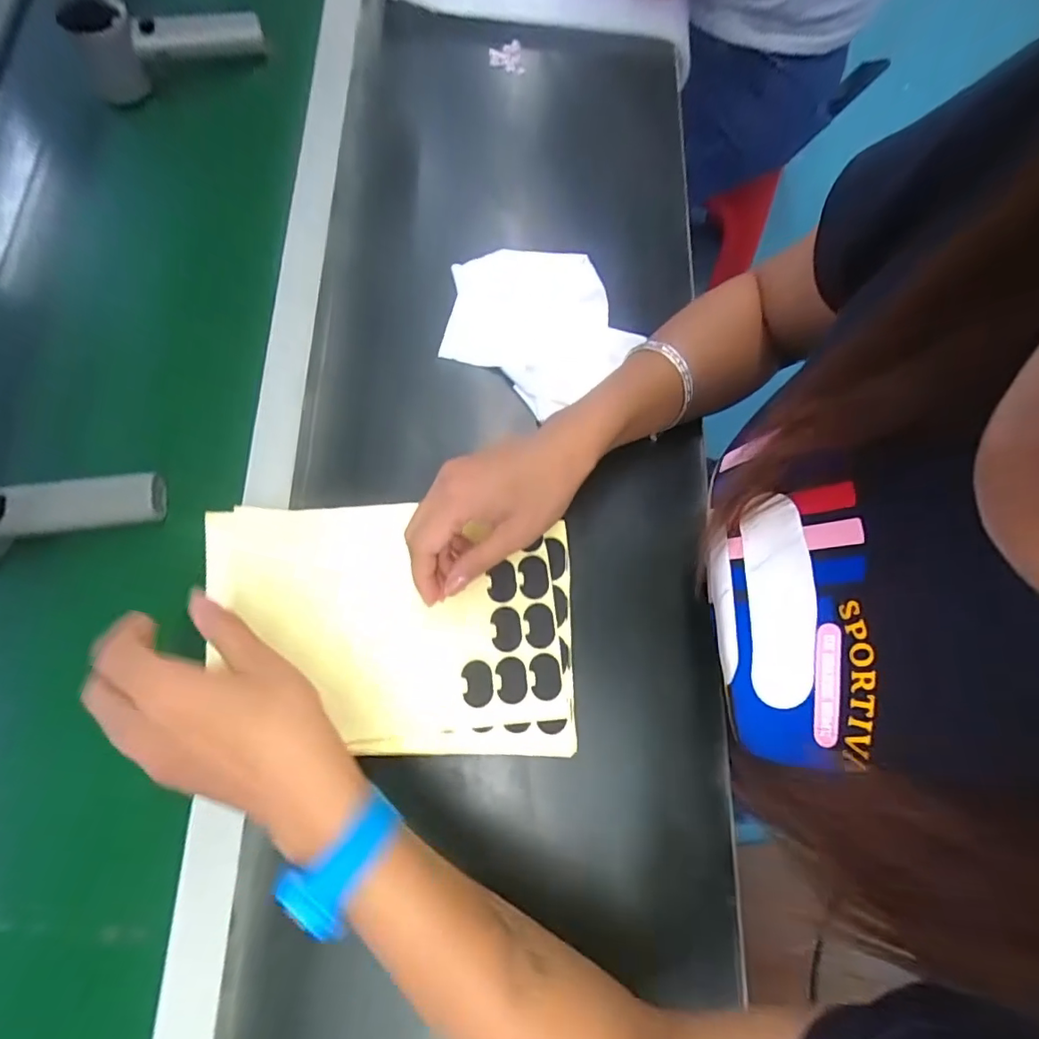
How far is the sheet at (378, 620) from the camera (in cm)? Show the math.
Opposite edges: (205, 593), (569, 593)
Real size ~ 23.3 cm
Size in the image = 569 - 205 = 364 px
Focal length ~ 530 px
Depth = focal length * real size / size in the image = 530 * 23.3 / 364 = 33.9 cm
